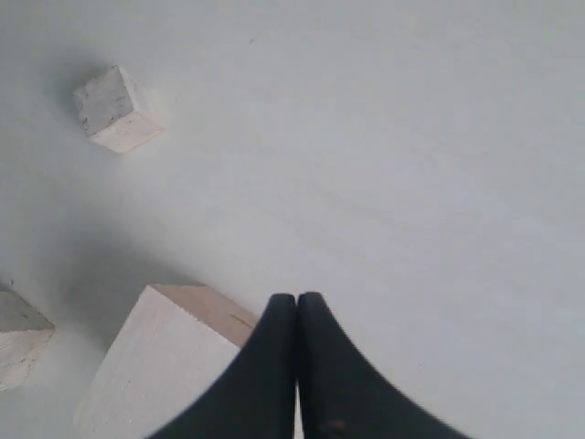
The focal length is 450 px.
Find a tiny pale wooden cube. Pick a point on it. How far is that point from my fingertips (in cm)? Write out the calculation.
Where the fingertips would meet: at (296, 328), depth: about 12.0 cm
Tiny pale wooden cube: at (114, 107), depth: about 31.2 cm
Ahead = object depth - fingertip depth = 31.2 - 12.0 = 19.2 cm
Right of the fingertips: about -12.3 cm
Down from the fingertips: about -9.9 cm
Distance = sqrt(ahead^2 + right^2 + down^2) = sqrt(19.2^2 + (-12.3)^2 + (-9.9)^2) = 24.9 cm
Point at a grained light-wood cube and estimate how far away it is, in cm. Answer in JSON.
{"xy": [25, 329], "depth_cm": 31.1}
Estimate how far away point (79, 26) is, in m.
0.381
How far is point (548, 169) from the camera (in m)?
0.275
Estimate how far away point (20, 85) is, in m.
0.386
